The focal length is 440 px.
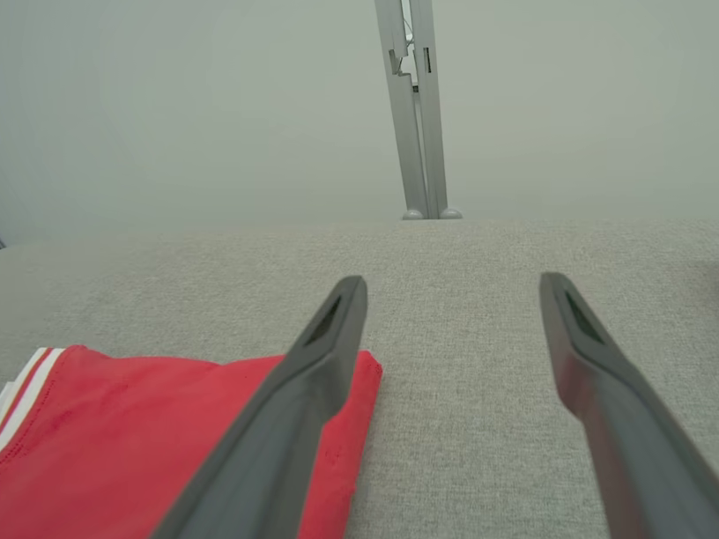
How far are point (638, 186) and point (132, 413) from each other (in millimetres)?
709

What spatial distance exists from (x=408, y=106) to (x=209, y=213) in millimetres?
456

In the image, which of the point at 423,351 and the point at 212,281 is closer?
the point at 423,351

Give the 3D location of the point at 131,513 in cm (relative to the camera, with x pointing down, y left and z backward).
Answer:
(10.3, 9.5, -20.2)

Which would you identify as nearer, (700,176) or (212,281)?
(212,281)

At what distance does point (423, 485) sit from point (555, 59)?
1.965 feet

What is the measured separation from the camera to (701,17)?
48.9 centimetres

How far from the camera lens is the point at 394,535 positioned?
198 millimetres

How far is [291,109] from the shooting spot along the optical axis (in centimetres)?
73.9

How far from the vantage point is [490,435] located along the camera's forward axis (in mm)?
223

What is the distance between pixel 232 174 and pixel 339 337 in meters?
0.807

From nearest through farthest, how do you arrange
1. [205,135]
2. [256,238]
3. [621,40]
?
[256,238] → [621,40] → [205,135]

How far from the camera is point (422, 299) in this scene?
32.7 cm

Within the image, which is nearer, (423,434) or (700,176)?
(423,434)

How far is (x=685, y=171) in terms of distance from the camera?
1.954ft

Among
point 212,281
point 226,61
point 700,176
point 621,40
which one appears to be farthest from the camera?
point 226,61

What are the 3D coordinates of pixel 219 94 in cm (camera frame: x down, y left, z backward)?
(-29.2, 23.0, -76.0)

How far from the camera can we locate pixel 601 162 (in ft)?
2.065

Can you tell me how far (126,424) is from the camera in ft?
0.810

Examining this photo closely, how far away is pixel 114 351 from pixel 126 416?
0.370 feet

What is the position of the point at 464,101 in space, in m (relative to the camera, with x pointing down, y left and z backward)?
(-0.260, -0.161, -0.648)

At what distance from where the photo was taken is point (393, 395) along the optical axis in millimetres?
259

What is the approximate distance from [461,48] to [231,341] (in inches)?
20.54
